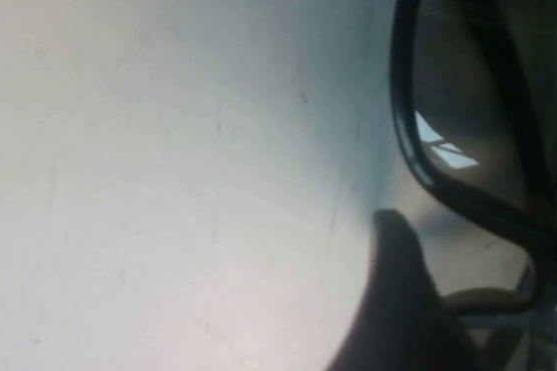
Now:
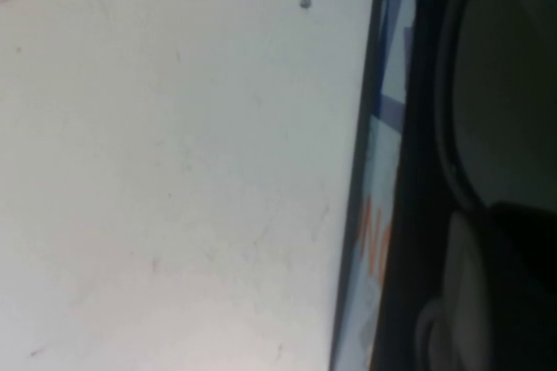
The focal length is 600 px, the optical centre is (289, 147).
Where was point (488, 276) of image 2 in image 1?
on the gripper
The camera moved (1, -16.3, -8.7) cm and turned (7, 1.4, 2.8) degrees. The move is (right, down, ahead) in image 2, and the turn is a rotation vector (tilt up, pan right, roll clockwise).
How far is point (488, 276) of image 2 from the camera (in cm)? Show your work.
Match in image 1: it moves with the camera, so can't triangulate
Depth ~ 9.0 cm
